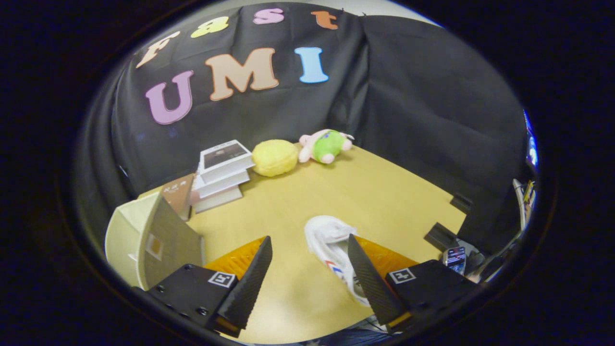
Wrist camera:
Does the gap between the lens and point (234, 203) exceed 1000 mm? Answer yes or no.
No.

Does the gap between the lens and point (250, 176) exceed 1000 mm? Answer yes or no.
No.

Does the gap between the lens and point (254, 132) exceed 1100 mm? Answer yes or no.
No.

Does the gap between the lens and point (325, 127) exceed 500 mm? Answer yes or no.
Yes.

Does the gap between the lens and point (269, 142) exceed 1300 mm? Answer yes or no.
No.

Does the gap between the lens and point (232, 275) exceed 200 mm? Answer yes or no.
No.

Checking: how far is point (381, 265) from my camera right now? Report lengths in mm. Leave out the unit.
84

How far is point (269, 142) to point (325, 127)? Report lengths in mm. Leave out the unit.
522

